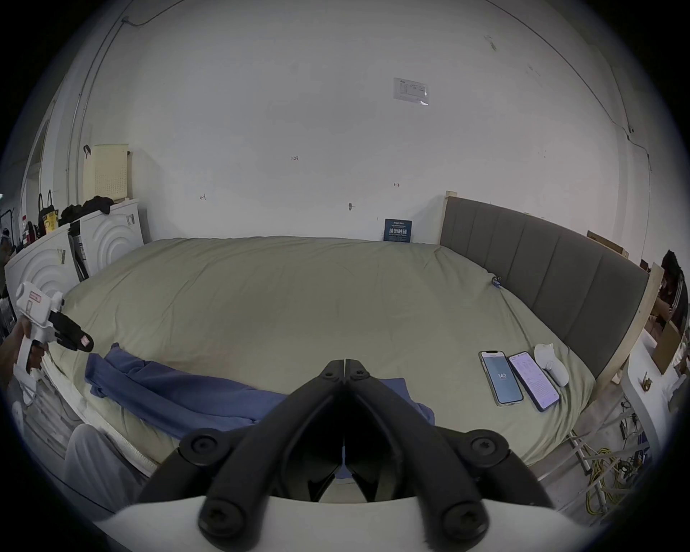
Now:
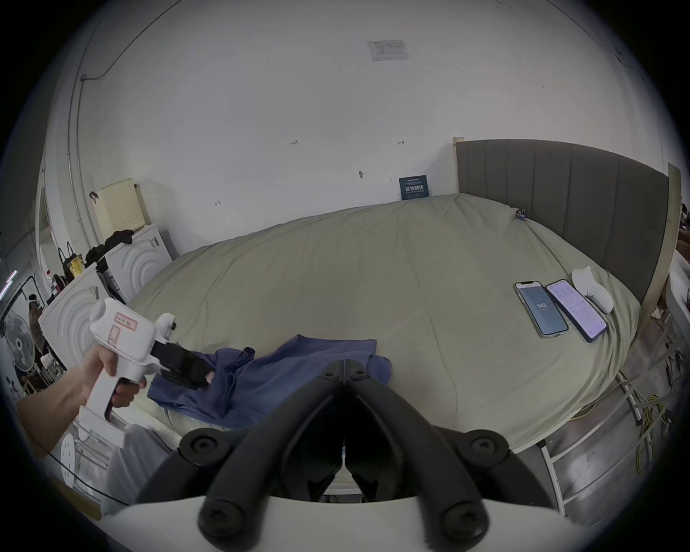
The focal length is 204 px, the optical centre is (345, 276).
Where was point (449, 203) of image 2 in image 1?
[429, 256]
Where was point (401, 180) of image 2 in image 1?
[387, 221]
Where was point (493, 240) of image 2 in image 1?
[466, 303]
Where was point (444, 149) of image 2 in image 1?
[435, 200]
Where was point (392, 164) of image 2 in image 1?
[382, 204]
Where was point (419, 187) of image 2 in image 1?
[403, 231]
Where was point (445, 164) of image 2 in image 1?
[432, 214]
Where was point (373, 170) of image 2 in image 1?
[363, 205]
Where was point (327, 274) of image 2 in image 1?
[304, 309]
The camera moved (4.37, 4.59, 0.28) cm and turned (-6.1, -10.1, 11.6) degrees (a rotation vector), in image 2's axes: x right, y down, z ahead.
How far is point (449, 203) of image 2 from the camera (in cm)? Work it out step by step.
In image 1: (429, 256)
Lens distortion: too large to triangulate
Depth ~ 81.4 cm
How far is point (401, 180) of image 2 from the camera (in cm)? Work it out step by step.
In image 1: (387, 221)
Lens distortion: too large to triangulate
Depth ~ 112.9 cm
